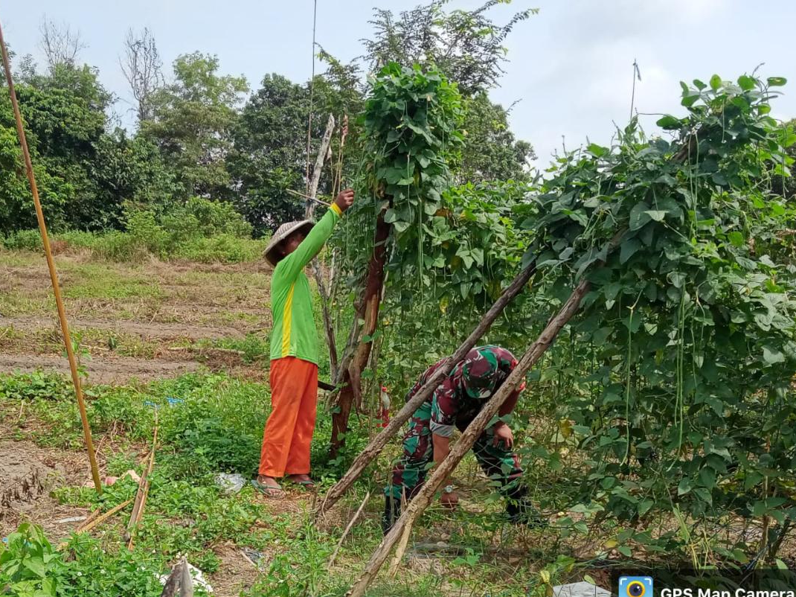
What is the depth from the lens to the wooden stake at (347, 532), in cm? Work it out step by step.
Edge pixels: (369, 490), (328, 566)
Real size across the line of sight ~ 35.9 cm
Size in the image = sqrt((369 - 328)**2 + (566 - 490)**2) = 86 px
Focal length ~ 700 px
Depth = focal length * real size / size in the image = 700 * 35.9 / 86 = 292.2 cm
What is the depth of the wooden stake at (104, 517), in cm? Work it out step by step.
Edge pixels: (76, 533), (130, 500)
Real size across the line of sight ~ 31.5 cm
Size in the image = sqrt((130 - 76)**2 + (533 - 500)**2) = 63 px
Depth = focal length * real size / size in the image = 700 * 31.5 / 63 = 350.0 cm
